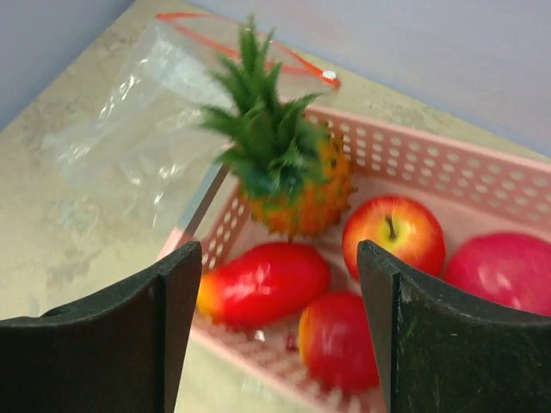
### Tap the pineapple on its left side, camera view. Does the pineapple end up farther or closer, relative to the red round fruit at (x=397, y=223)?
closer

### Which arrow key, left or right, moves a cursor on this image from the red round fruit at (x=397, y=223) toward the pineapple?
left

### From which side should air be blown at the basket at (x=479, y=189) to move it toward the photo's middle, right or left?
right

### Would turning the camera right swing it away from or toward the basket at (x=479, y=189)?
toward

